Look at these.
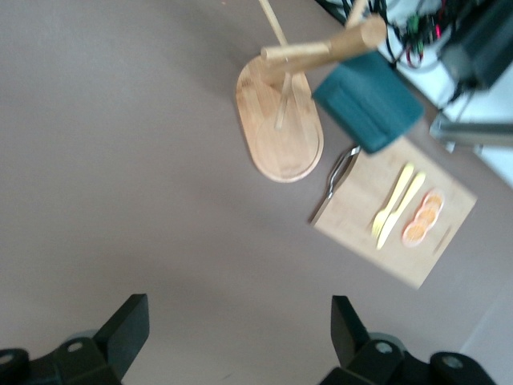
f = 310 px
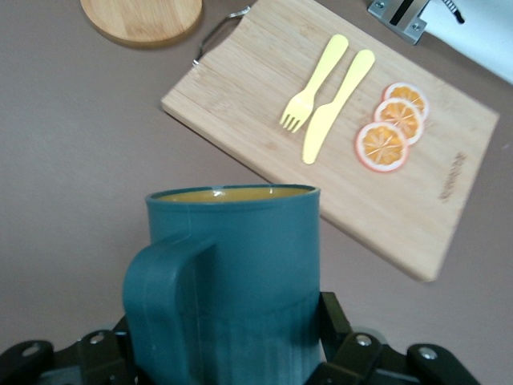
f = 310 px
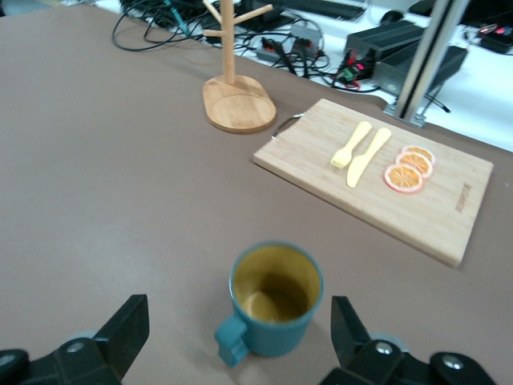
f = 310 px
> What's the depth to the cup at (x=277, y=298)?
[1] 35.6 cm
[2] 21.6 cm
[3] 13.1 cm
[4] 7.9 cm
1
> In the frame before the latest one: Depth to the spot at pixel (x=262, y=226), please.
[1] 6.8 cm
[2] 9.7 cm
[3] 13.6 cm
2
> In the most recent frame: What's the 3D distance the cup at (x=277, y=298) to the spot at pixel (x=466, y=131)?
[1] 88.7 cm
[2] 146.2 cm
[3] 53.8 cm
3
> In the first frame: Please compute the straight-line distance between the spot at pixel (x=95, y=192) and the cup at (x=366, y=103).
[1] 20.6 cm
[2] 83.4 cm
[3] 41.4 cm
3
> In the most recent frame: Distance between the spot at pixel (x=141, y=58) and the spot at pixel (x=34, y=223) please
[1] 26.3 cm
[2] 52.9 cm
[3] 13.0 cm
2
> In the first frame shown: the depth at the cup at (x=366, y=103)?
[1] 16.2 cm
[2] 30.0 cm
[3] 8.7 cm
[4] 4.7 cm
2
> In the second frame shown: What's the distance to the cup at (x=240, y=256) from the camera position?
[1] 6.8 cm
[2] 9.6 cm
2
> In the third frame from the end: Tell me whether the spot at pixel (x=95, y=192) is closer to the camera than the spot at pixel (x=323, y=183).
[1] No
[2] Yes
2
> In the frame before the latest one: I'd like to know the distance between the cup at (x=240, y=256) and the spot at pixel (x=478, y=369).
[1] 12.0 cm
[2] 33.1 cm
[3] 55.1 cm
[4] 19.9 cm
2
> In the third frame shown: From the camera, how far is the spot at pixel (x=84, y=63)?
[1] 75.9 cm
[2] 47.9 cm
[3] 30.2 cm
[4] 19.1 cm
1
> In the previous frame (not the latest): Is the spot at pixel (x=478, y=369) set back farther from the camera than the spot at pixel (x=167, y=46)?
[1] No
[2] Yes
1
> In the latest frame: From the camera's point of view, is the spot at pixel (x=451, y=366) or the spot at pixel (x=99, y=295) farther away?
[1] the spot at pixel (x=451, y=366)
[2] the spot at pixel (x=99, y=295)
2
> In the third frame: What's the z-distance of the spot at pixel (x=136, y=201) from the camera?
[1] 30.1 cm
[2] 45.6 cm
2
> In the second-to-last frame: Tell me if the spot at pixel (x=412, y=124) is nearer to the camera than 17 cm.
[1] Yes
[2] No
2
